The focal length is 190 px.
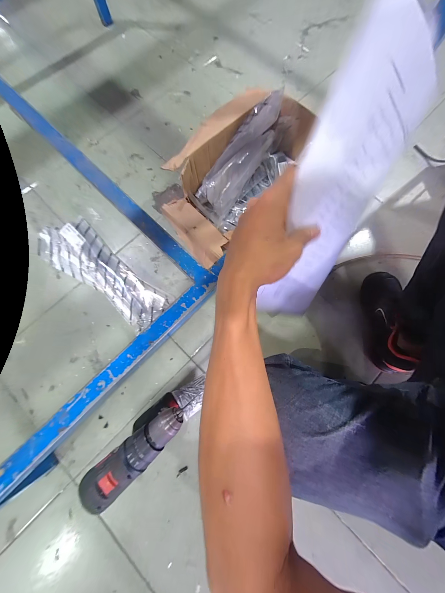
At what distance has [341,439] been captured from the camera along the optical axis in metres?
0.19

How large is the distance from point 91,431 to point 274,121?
976mm

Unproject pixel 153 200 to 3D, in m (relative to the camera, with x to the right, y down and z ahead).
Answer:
(-0.233, -0.322, 0.646)

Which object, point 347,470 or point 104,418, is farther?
point 104,418

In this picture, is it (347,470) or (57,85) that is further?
(57,85)

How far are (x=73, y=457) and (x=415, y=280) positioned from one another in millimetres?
879

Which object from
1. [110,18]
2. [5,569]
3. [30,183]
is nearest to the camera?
[5,569]

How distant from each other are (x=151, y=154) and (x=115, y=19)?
70.6 cm

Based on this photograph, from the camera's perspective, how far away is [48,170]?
2.165 ft

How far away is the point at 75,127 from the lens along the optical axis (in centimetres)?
69.0

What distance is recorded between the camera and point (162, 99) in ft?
2.38

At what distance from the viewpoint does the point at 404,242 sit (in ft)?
1.96

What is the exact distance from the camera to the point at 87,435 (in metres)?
0.48

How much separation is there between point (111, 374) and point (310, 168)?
428mm

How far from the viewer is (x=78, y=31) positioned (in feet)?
2.65

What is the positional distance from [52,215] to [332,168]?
31.48 inches

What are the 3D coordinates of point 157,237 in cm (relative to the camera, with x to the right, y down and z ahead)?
(-14.0, -12.8, 41.4)

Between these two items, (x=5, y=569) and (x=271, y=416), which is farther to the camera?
(x=5, y=569)

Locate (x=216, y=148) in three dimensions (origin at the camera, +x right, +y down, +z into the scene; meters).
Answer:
(-0.017, -0.408, 0.529)

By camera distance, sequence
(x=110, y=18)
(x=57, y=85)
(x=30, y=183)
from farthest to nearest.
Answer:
(x=110, y=18), (x=57, y=85), (x=30, y=183)

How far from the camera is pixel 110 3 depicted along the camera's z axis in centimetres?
80.0

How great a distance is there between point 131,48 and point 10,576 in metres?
1.59

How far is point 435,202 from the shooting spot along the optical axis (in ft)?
2.09
